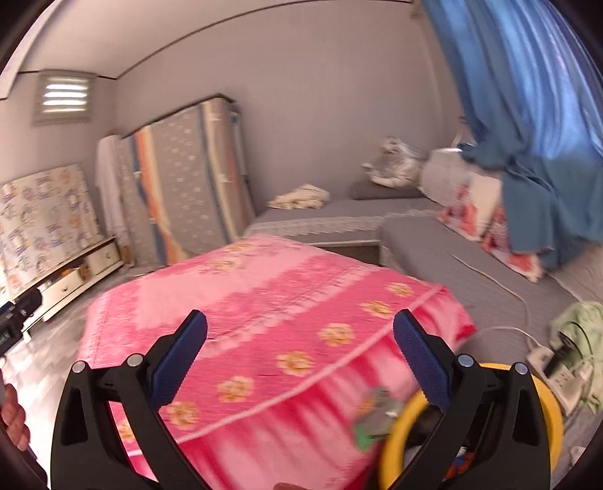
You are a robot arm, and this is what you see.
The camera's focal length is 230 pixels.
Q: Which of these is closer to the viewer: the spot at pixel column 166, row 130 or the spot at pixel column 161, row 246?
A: The spot at pixel column 166, row 130
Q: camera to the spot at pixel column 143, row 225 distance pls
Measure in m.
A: 2.24 metres
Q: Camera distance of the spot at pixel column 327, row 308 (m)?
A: 0.40 metres
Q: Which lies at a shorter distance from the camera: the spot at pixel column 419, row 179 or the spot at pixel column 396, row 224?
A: The spot at pixel column 396, row 224
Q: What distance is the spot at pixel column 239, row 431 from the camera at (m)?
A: 0.19 metres
